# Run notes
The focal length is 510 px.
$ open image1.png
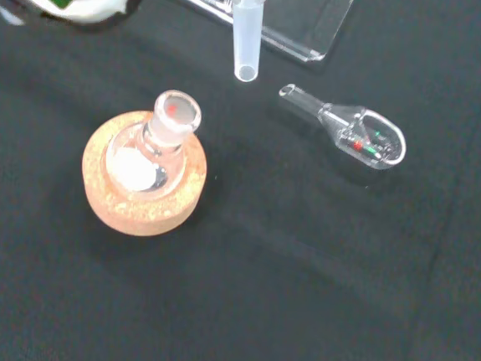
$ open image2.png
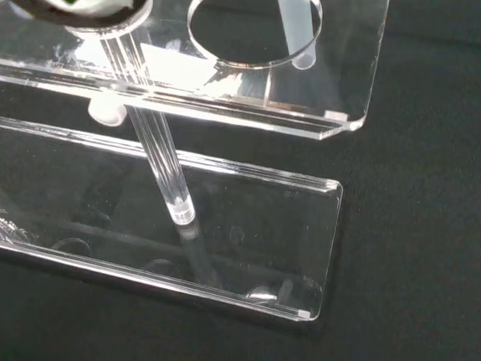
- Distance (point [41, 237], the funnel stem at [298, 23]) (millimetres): 247
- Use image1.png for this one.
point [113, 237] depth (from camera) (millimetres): 335
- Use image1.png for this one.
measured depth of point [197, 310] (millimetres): 327
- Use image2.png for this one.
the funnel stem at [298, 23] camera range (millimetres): 176
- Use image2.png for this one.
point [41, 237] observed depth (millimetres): 347
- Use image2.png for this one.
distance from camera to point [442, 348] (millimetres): 298
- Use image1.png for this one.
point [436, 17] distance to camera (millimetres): 491
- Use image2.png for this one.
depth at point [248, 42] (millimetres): 175
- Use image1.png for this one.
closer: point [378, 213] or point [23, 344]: point [23, 344]
